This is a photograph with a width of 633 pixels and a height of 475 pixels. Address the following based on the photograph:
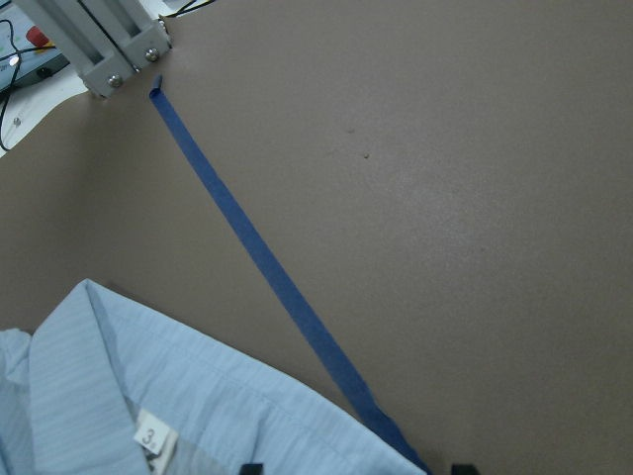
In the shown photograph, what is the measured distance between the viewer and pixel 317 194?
23.9 centimetres

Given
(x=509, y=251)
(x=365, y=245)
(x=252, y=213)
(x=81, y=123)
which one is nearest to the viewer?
(x=509, y=251)

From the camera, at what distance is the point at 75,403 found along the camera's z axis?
0.224 m

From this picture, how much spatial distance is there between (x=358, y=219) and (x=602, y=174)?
0.353 ft

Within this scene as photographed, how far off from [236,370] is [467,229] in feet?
0.396

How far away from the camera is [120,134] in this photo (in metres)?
0.319

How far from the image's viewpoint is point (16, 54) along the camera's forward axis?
1.956 ft

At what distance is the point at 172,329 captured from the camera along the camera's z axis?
0.227 meters

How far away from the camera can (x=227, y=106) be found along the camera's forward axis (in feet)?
0.973

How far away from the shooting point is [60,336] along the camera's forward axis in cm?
24.6

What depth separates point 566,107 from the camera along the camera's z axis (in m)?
0.217

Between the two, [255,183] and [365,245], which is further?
[255,183]

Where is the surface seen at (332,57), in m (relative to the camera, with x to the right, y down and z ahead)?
(0.009, -0.112, 0.287)

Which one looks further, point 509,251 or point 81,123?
point 81,123

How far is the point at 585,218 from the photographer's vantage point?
0.618ft

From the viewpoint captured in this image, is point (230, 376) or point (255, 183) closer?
point (230, 376)

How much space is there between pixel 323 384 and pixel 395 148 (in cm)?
12.3

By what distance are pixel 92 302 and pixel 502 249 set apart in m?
0.213

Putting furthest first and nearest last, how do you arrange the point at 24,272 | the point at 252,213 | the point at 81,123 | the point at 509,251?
the point at 81,123 > the point at 24,272 > the point at 252,213 > the point at 509,251

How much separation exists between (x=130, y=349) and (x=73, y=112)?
211 millimetres

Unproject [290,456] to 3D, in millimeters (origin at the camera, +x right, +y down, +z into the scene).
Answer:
(-11, 86, 178)

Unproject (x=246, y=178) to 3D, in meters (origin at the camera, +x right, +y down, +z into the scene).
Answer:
(-0.040, -0.033, 0.261)

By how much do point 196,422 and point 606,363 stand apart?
16.3 centimetres
